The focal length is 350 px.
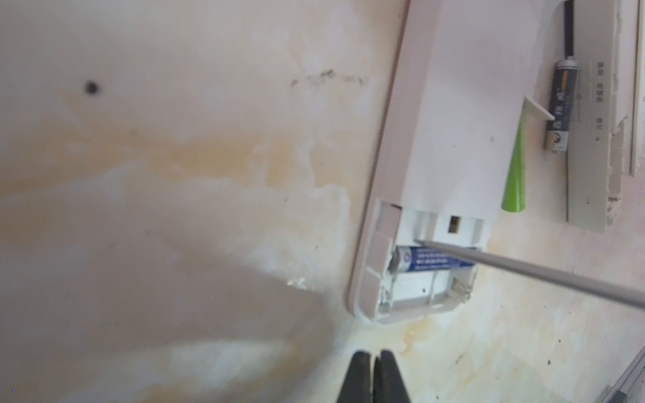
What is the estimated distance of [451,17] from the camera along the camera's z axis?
8.6cm

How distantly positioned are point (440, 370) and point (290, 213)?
0.102 m

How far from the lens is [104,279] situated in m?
0.070

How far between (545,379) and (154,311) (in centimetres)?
26.0

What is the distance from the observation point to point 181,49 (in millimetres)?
68

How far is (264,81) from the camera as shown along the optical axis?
77 millimetres

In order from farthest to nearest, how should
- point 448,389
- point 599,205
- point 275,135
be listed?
point 599,205 → point 448,389 → point 275,135

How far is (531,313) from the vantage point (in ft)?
0.636

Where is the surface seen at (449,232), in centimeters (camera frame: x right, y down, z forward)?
(4.1, 0.9, 10.7)

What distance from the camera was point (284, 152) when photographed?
8.4 centimetres

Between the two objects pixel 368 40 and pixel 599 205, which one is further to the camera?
pixel 599 205

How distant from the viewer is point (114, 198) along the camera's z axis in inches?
2.66

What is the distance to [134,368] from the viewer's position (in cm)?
7.6

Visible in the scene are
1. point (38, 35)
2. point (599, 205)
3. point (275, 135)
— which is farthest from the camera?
point (599, 205)

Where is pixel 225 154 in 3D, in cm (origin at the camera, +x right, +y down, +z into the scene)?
(-2.0, -1.0, 7.6)

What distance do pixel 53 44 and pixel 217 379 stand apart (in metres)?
0.070

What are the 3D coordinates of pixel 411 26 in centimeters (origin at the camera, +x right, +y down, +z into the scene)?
(2.5, -4.6, 9.1)

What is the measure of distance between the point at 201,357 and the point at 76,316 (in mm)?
26

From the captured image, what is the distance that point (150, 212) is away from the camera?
0.071 m

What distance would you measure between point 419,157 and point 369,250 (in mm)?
29

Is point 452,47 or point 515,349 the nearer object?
point 452,47

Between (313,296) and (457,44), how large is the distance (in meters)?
0.076

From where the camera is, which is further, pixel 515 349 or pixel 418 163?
pixel 515 349
